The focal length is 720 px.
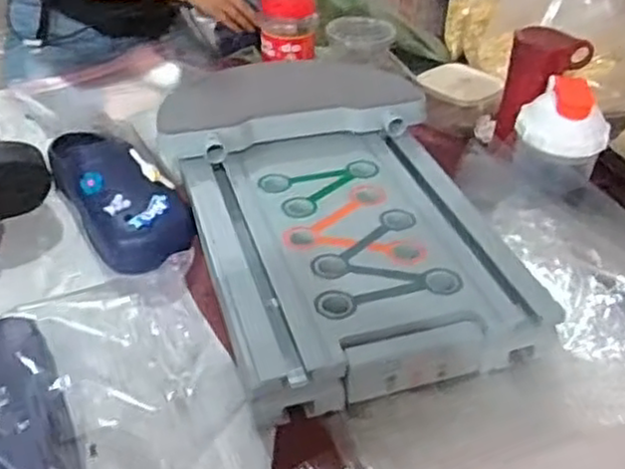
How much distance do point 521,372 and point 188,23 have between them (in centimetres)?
102.3

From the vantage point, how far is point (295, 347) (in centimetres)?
62.5

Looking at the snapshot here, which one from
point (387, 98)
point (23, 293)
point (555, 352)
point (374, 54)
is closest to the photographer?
point (555, 352)

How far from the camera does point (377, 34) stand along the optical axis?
123.1 centimetres

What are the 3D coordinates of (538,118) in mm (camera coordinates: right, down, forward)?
(246, -126, 768)

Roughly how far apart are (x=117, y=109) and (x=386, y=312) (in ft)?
2.560

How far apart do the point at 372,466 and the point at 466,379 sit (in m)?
0.142

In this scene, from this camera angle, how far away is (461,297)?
67.6 cm

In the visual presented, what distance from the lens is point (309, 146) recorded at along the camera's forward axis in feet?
2.901

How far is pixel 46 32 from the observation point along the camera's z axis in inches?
55.55

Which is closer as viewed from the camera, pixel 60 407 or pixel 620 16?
pixel 60 407

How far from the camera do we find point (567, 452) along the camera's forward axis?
2.070 feet

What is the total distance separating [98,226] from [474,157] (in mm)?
445

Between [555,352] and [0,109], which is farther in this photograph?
[0,109]

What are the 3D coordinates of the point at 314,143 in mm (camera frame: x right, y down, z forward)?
(3, -113, 890)

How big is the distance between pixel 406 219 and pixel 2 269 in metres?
0.451

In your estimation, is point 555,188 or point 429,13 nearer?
point 555,188

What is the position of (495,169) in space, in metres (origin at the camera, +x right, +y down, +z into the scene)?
(0.217, -0.077, 0.840)

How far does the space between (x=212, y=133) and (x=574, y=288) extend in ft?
1.465

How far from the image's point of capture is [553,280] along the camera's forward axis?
76.7 cm

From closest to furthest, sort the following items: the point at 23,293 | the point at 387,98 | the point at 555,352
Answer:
the point at 555,352 < the point at 23,293 < the point at 387,98

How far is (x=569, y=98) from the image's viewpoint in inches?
29.69

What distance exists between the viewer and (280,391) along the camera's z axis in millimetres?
598
